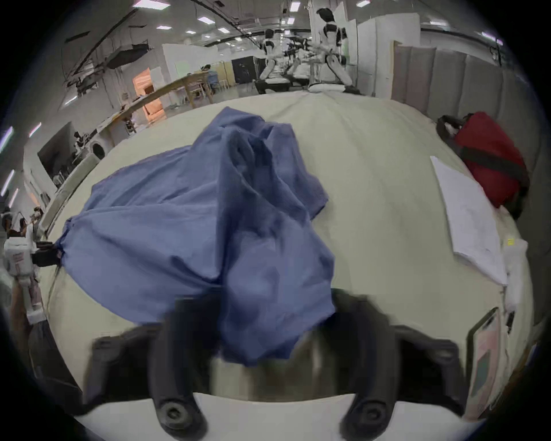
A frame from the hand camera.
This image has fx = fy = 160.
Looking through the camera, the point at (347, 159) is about 20.9 cm away.
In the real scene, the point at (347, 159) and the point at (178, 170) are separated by 25.2 cm, point to point.
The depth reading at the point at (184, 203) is 14.6 cm.
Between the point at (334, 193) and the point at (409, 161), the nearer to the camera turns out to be the point at (334, 193).
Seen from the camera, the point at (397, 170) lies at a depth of 18.6 cm.
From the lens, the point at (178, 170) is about 21.3 cm away.
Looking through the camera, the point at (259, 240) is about 11.3 cm away.
